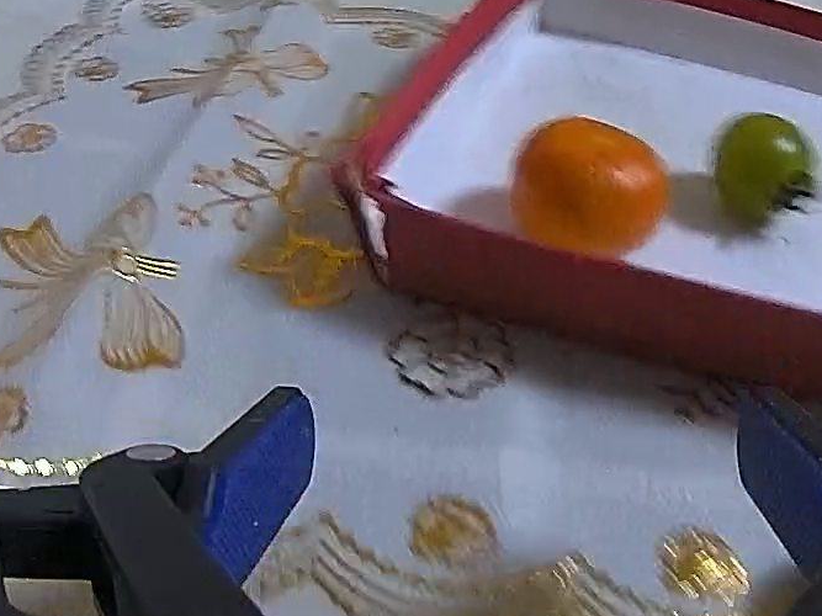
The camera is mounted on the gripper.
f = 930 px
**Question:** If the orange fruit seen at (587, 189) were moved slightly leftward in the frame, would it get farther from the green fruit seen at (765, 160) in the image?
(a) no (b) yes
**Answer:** b

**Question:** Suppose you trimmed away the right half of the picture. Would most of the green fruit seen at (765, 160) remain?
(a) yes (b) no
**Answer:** b

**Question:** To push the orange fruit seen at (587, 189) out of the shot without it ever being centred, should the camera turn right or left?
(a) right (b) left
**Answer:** b

